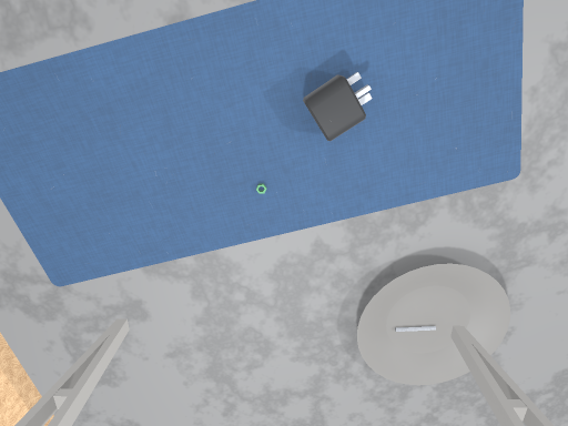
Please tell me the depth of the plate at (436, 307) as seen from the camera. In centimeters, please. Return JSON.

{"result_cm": 46.7}

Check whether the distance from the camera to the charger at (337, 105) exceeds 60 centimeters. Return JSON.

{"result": false}

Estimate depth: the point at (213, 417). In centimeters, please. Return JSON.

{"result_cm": 53.8}

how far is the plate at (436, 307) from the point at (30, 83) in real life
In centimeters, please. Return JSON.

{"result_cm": 50.9}

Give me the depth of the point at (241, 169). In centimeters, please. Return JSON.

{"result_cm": 38.9}

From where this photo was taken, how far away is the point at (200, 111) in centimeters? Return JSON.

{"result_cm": 36.4}

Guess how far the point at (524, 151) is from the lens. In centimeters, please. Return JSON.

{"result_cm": 39.2}

